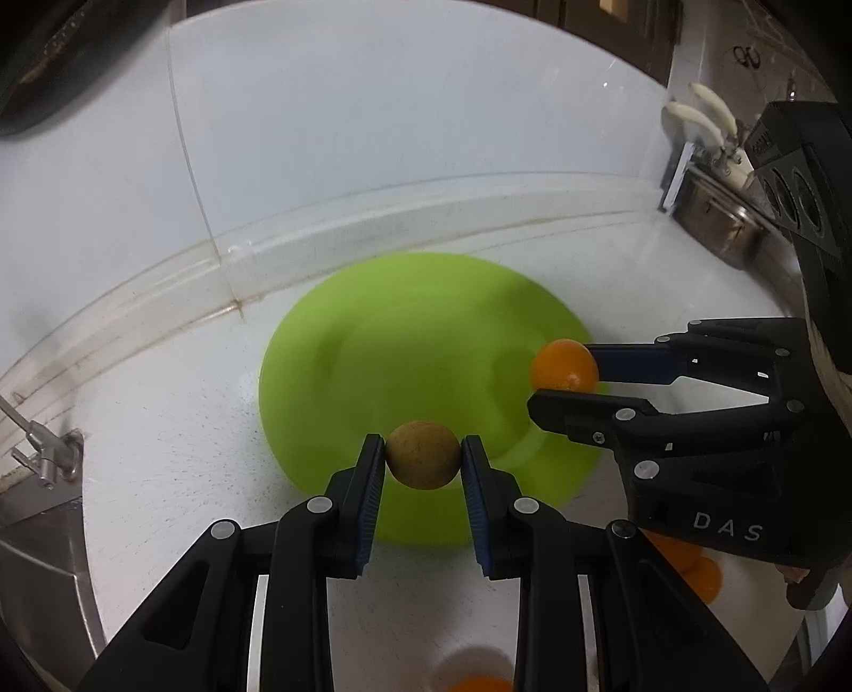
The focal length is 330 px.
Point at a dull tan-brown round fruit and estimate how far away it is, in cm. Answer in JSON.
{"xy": [424, 452], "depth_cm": 10.6}
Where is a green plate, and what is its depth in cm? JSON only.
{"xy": [398, 339], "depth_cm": 22.1}
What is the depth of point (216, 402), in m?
0.190
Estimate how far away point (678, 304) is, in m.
0.281
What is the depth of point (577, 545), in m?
0.064
